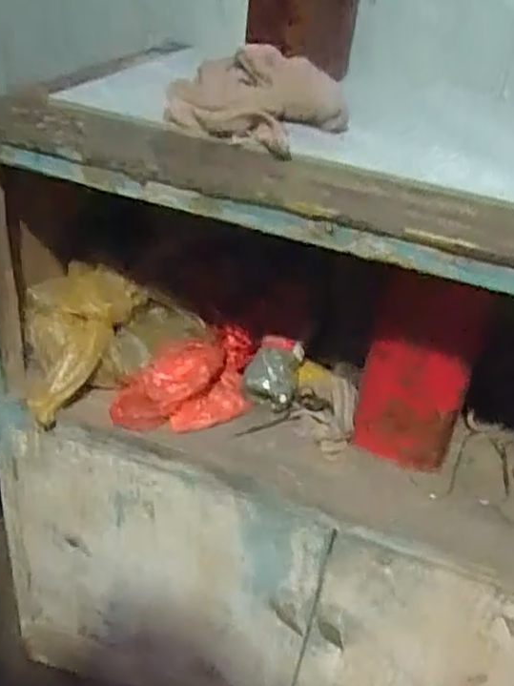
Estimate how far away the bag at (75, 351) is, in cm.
85.2
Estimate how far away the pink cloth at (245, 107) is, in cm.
72.1
